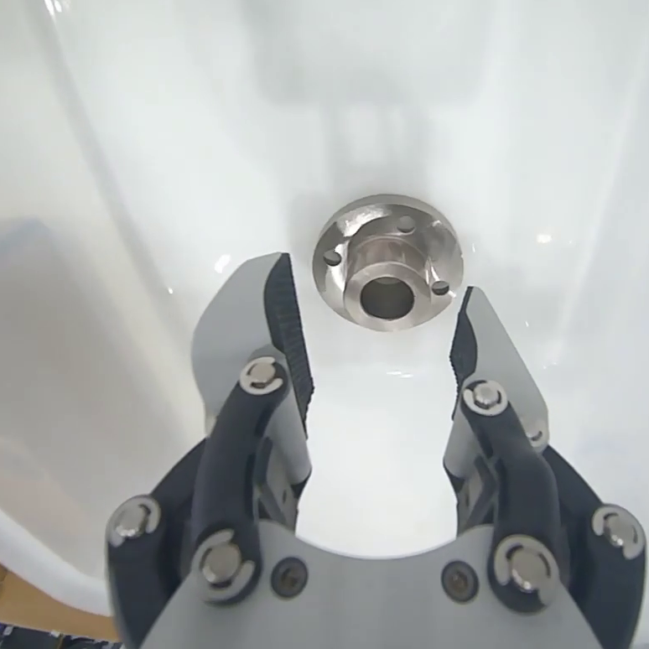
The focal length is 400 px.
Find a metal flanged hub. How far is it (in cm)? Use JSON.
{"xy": [386, 270], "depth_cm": 12.9}
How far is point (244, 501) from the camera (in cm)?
6.7
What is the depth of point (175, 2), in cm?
10.8
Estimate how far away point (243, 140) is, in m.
0.131
